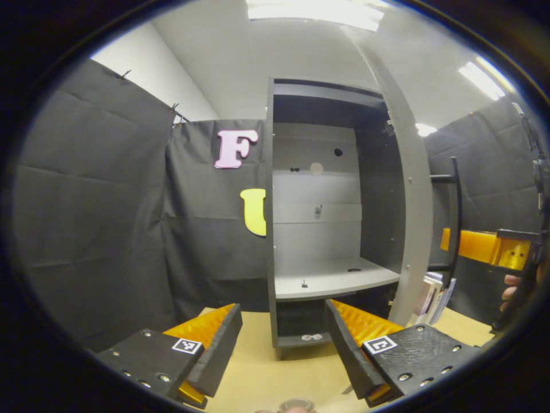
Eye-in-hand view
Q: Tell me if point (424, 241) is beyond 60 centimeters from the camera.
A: No.
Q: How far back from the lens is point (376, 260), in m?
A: About 0.564 meters from the camera.
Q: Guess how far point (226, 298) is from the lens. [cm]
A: Roughly 102.9 centimeters.
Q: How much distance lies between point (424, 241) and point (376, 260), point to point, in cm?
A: It comes to 27.1 centimeters.
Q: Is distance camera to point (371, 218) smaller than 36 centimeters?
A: No.
